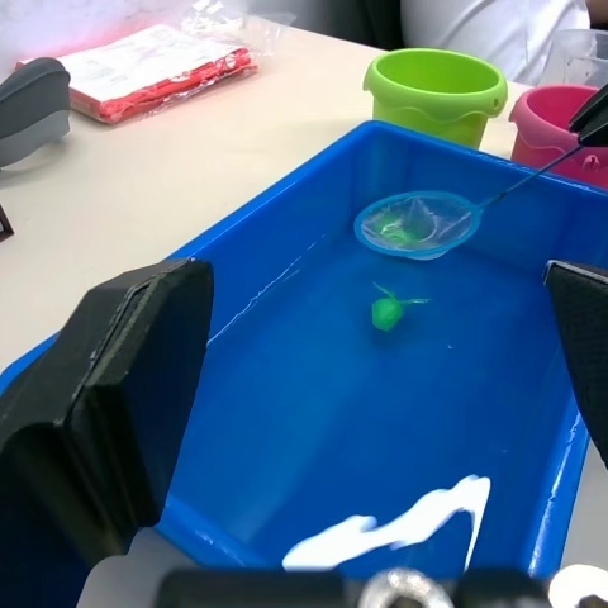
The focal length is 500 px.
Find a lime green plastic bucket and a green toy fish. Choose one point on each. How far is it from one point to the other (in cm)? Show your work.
Lime green plastic bucket: at (424, 107), depth: about 36.7 cm
Green toy fish: at (388, 309), depth: about 30.0 cm
Difference across the image: about 15.1 cm
Depth difference = 36.7 - 30.0 = 6.7 cm
Distance = sqrt(difference across the image^2 + depth difference^2) = sqrt(15.1^2 + 6.7^2) = 16.5 cm
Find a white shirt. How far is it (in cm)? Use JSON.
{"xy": [506, 32], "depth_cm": 90.6}
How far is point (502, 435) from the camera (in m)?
0.248
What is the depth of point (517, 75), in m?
0.936
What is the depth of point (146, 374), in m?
0.063
